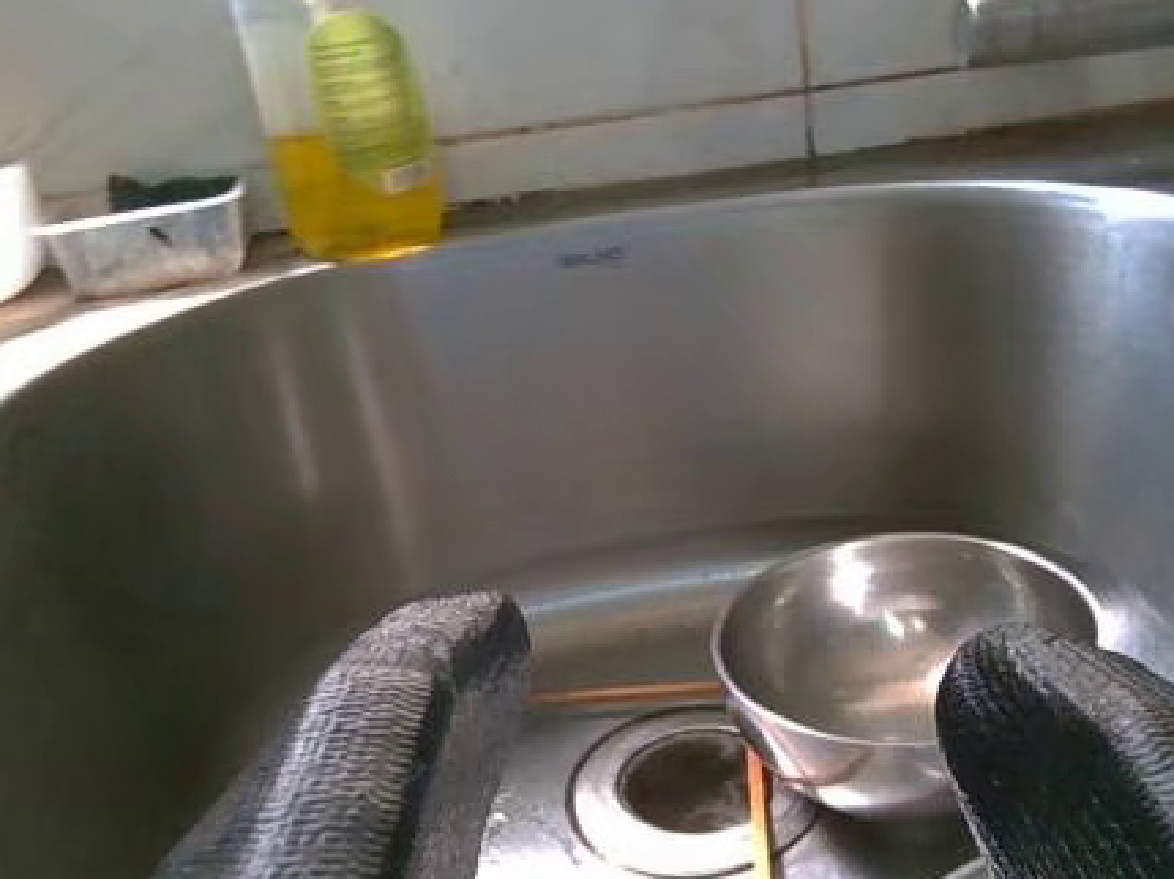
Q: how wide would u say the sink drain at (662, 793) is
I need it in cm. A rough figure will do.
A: 8 centimetres
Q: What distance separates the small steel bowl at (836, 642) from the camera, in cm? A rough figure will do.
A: 48 centimetres
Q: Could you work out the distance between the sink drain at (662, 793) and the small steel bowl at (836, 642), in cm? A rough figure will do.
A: 10 centimetres
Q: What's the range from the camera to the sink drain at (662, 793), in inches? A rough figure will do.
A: 19 inches
